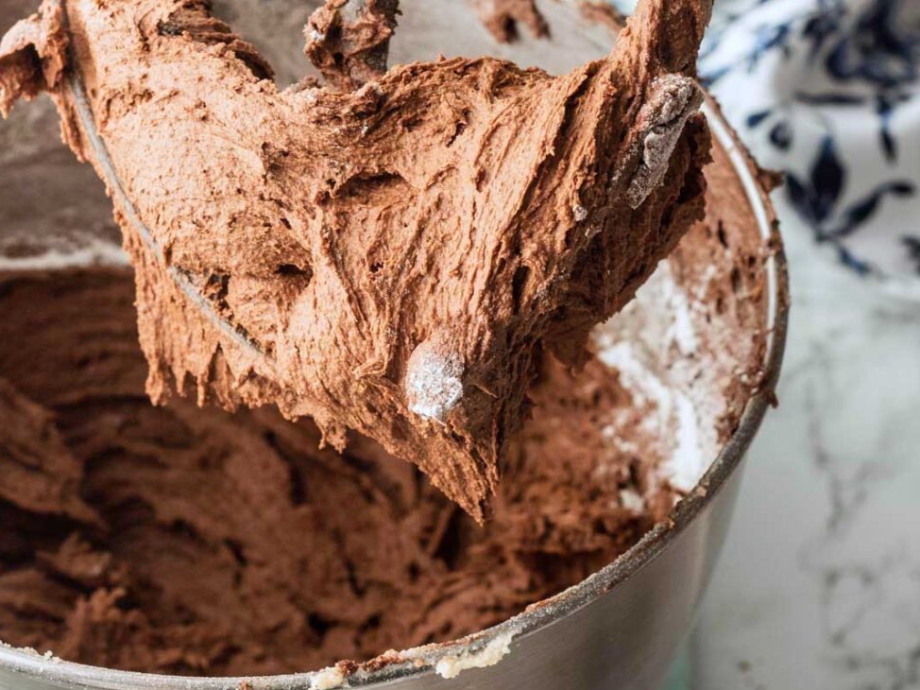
From where the picture was taken, the chocolate cookie dough at pixel (x=373, y=195) is about 0.42 m away.
The distance from the camera to the spot at (x=463, y=342) is 0.40 m.
From the lens, the spot at (x=479, y=452) is about 0.42 m away.
From the lens, the spot at (x=360, y=24) is about 0.44 m away.
The distance from the camera to the spot at (x=379, y=339) comes out to 0.41 m.
The direct distance between the spot at (x=479, y=452) and the chocolate cookie dough at pixel (x=373, y=195) works out to 0.05 m.
The direct distance between the spot at (x=360, y=24) and the spot at (x=379, y=339) works out to 0.07 m.
